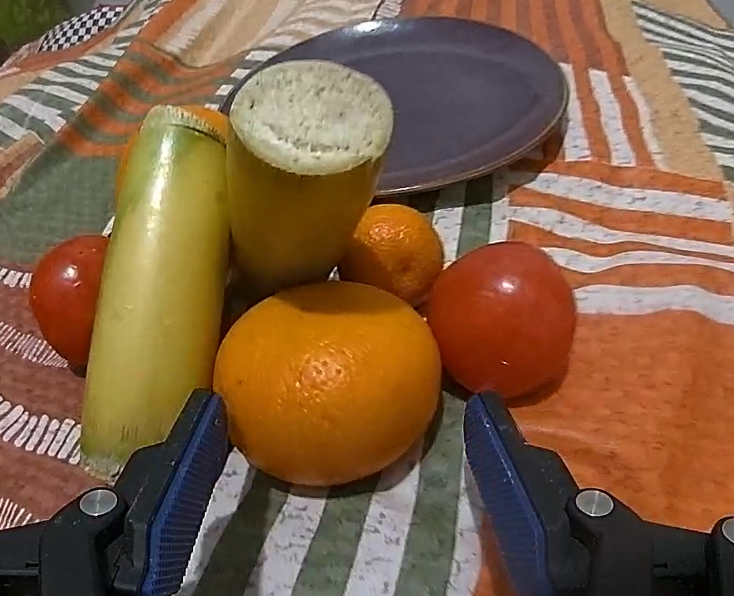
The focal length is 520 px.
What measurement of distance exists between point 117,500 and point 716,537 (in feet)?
0.33

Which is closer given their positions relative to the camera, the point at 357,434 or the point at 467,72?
the point at 357,434

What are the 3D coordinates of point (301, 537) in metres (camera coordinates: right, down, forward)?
(-0.017, 0.063, 0.124)

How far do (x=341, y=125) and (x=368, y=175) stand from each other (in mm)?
12

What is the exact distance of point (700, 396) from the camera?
144 mm

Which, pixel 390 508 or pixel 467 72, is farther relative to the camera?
pixel 467 72

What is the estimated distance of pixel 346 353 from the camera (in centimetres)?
12.4

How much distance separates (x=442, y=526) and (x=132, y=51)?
0.38 meters

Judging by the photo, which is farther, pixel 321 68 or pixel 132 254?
pixel 132 254

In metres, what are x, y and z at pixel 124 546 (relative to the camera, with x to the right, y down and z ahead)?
(-0.038, 0.040, 0.069)

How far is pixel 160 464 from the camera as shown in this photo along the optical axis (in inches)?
3.42

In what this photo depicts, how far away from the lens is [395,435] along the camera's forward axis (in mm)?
126

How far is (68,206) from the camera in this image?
0.26 metres

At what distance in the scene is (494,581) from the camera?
11.2cm

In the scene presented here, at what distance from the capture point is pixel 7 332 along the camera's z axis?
0.20 m

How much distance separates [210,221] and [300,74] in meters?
0.06

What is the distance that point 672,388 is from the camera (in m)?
0.15

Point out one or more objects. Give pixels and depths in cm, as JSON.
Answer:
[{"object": "purple plate", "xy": [466, 90], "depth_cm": 26.9}, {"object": "stalks", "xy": [155, 274], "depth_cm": 13.2}, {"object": "small mandarin", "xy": [393, 250], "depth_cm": 16.9}]
